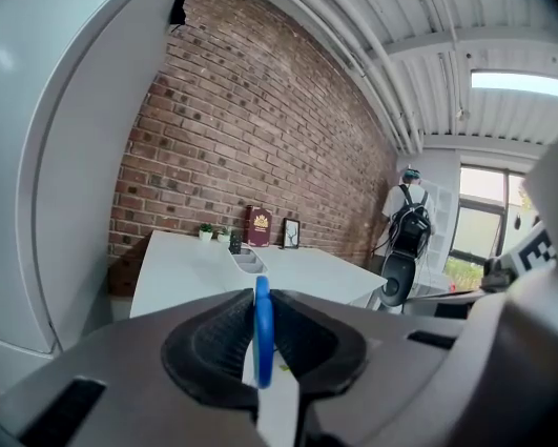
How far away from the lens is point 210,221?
0.790 m

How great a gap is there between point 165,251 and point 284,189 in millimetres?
793

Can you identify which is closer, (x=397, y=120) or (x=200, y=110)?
(x=200, y=110)

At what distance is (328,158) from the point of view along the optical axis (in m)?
1.273

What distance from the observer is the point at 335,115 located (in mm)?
1238

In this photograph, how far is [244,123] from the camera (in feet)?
2.519

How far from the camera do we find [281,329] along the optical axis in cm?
9.3

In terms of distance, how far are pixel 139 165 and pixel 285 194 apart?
2.808 ft

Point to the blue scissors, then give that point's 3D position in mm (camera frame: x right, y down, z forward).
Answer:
(263, 333), at (-8, 69, 89)

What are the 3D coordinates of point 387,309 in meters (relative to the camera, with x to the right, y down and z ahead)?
(1.142, 0.909, 1.426)

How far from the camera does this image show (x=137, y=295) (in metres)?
0.246

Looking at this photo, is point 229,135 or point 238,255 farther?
point 229,135

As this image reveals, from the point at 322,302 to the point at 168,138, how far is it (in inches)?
32.66

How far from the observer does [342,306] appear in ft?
0.245

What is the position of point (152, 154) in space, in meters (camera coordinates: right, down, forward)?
(-0.559, -0.306, 0.539)

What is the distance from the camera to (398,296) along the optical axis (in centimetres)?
117.8

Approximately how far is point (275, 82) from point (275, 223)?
0.951m

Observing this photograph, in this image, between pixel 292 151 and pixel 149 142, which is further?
pixel 292 151
